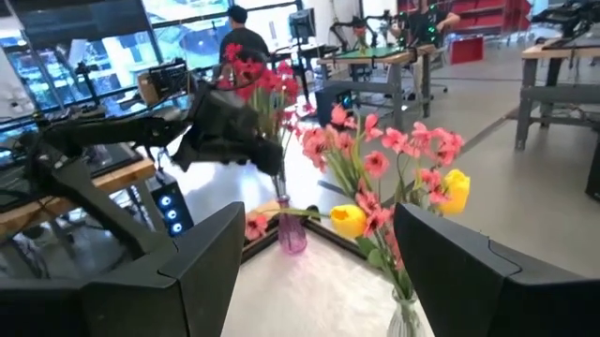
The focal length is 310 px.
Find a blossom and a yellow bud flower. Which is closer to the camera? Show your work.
Blossom: pixel (376, 160), depth ≈ 38.3 cm
Yellow bud flower: pixel (347, 214), depth ≈ 30.1 cm
Depths: 30.1 < 38.3
Closer: yellow bud flower
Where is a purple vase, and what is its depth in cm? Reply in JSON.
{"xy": [291, 228], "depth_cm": 75.4}
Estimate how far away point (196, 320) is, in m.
0.065
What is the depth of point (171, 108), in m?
0.497
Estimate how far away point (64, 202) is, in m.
1.382
